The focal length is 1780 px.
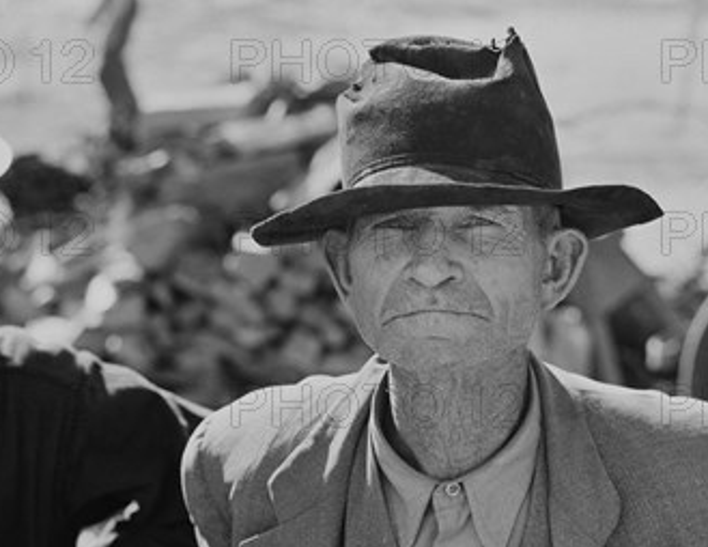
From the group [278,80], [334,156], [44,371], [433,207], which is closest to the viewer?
[433,207]

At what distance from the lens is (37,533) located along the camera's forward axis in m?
2.77

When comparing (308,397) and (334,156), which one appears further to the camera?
(334,156)

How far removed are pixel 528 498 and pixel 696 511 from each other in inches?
8.3

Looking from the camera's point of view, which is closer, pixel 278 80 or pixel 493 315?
pixel 493 315

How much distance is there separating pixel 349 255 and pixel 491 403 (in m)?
0.26

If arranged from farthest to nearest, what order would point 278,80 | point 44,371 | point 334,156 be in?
1. point 278,80
2. point 334,156
3. point 44,371

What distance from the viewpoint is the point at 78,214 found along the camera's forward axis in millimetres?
8576

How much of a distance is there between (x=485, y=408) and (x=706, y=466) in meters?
0.29

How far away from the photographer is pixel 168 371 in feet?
22.3

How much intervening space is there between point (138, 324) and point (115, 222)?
2.79 feet

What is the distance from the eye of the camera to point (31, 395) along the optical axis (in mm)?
2768

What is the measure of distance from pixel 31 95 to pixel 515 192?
42.9 ft

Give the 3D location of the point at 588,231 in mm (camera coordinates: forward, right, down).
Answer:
(2316, 306, -55)

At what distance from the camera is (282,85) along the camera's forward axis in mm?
8590

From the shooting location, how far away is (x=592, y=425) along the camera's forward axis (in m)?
2.28

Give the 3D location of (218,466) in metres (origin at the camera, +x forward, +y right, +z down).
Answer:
(2.38, -0.18, 0.26)

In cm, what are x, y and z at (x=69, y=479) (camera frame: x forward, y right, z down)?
(278, -44, 32)

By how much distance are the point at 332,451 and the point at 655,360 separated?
14.9 feet

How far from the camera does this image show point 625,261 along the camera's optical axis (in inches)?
259

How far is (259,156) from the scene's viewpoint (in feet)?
24.5

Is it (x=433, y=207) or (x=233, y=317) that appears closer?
(x=433, y=207)

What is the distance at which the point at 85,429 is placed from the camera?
9.10 feet
